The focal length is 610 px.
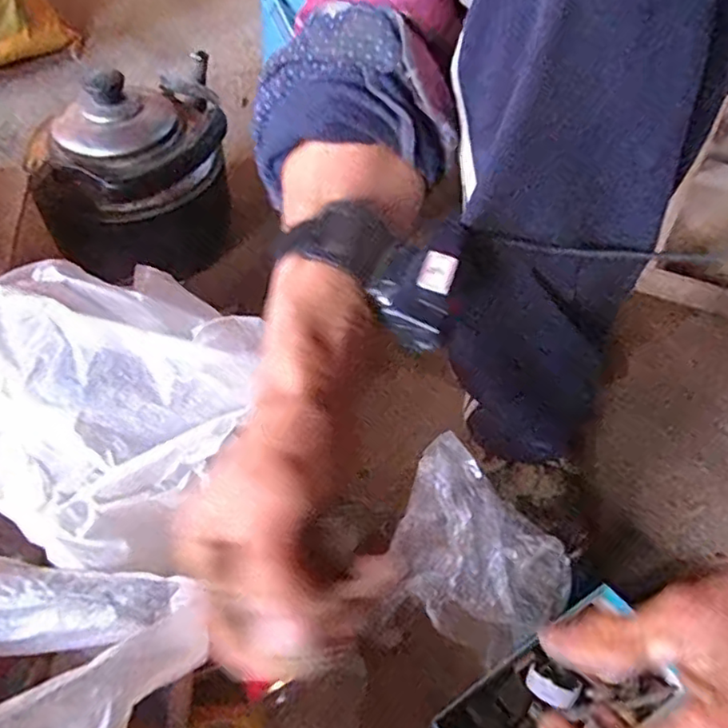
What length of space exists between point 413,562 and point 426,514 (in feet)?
0.148

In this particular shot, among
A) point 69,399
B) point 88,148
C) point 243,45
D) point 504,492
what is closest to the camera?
point 69,399

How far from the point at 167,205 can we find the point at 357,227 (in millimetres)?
358

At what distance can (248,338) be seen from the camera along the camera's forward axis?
377mm

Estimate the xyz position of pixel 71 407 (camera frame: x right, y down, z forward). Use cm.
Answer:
(-16.7, 2.5, 34.3)

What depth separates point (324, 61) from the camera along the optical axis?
0.332m

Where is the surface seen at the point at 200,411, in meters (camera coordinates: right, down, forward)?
(-0.100, 0.030, 0.369)

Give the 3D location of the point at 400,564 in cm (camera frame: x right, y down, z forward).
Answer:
(2.9, 16.4, 49.5)

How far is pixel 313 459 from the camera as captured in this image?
0.871ft

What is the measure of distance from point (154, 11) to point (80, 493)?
991 millimetres

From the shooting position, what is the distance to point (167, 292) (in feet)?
1.659

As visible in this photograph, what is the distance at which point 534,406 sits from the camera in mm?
543

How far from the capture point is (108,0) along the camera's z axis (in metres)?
1.066

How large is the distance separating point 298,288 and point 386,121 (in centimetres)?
10.7

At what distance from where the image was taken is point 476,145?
1.116ft

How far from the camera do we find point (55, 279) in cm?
42.3

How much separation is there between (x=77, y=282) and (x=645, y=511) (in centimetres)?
53.5

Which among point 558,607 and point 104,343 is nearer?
point 104,343

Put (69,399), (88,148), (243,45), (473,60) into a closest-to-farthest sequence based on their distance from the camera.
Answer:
(473,60) → (69,399) → (88,148) → (243,45)

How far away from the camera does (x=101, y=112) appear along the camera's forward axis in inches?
23.34

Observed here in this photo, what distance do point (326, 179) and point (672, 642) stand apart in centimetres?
28.1

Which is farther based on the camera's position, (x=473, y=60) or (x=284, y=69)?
(x=284, y=69)

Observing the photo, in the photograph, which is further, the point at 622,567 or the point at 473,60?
the point at 622,567
